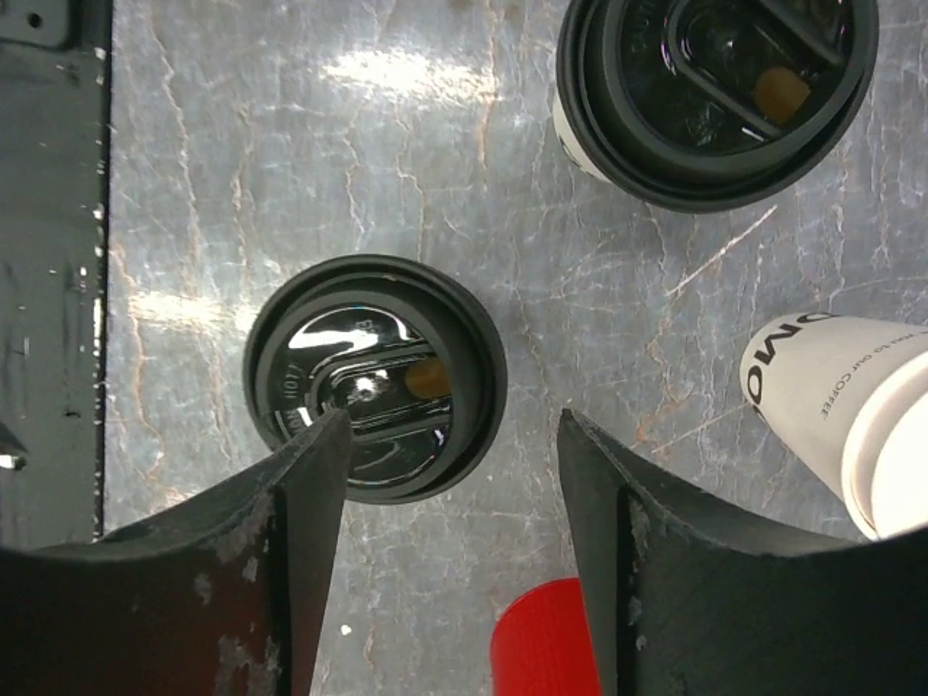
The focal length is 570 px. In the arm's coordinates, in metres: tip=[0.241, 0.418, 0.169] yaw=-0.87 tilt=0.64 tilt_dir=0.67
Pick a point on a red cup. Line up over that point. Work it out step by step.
Red cup: pixel (540, 648)
Where the gripper would land: (452, 395)
Gap right in the image ≈ 0.045 m
Gap up in the image ≈ -0.167 m
Image right, in the arm's axes = (cos(yaw), sin(yaw)) = (cos(-0.87), sin(-0.87)) = (0.645, -0.764)
Image up, in the arm's axes = (-sin(yaw), cos(yaw)) = (0.764, 0.645)
Move = gap right · image right + gap up · image up = 0.045 · (0.645, -0.764) + (-0.167) · (0.764, 0.645) = (-0.099, -0.142) m
Target = tip + move = (0.241, 0.418) + (-0.099, -0.142) = (0.142, 0.276) m
Distance to move = √((-0.099)² + (-0.142)²) = 0.173 m
Already lined up (within 0.02 m)? 0.173 ≥ 0.02, so no
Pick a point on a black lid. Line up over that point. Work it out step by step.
Black lid: pixel (374, 337)
Where the gripper would land: (452, 395)
Gap right in the image ≈ -0.024 m
Gap up in the image ≈ 0.018 m
Image right, in the arm's axes = (cos(yaw), sin(yaw)) = (cos(-0.87), sin(-0.87)) = (0.645, -0.764)
Image up, in the arm's axes = (-sin(yaw), cos(yaw)) = (0.764, 0.645)
Move = gap right · image right + gap up · image up = -0.024 · (0.645, -0.764) + 0.018 · (0.764, 0.645) = (-0.002, 0.030) m
Target = tip + move = (0.241, 0.418) + (-0.002, 0.030) = (0.239, 0.448) m
Distance to move = √((-0.002)² + 0.030²) = 0.030 m
Already lined up (within 0.02 m)? 0.030 ≥ 0.02, so no
